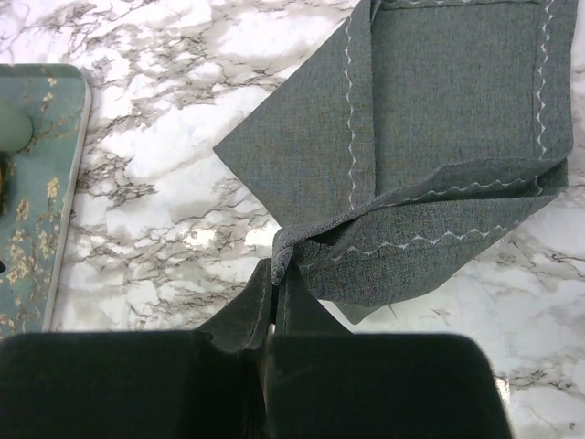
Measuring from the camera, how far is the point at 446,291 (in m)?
0.315

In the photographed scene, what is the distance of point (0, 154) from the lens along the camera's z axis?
1.593ft

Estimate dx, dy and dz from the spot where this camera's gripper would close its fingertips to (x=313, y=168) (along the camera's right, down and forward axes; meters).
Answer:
(0.024, -0.070, 0.195)

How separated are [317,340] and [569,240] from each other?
0.341 meters

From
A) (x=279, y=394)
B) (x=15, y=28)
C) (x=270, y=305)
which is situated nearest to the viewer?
(x=279, y=394)

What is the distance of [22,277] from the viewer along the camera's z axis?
17.96 inches

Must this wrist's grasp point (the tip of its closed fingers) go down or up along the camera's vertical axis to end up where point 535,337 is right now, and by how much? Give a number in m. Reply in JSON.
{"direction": "down", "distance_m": 0.076}

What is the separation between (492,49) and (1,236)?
617 millimetres

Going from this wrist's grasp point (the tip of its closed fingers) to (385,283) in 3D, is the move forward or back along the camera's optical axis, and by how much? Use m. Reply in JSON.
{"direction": "forward", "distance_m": 0.032}

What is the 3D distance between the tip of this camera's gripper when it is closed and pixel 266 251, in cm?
22.1

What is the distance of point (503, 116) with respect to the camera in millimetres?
313

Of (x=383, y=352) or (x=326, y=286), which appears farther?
(x=326, y=286)

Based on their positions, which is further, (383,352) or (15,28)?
(15,28)

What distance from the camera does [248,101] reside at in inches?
15.42

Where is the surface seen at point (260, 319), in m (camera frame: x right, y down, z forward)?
(-0.008, 0.023, 0.086)

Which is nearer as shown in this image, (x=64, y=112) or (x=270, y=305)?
(x=270, y=305)

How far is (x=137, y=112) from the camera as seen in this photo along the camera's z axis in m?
0.435

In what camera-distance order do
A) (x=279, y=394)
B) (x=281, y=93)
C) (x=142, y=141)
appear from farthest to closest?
(x=142, y=141) → (x=281, y=93) → (x=279, y=394)

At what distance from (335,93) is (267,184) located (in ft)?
0.344

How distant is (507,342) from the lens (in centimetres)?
29.8

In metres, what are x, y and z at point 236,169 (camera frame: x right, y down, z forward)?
(-0.058, -0.051, 0.355)

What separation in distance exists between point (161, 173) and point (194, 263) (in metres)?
0.114

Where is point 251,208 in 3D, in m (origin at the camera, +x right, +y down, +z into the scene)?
(-0.045, -0.014, 0.378)

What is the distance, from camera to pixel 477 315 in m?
0.306

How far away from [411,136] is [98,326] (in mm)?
408

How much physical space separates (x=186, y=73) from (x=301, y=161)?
0.191 m

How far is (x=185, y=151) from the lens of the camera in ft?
1.342
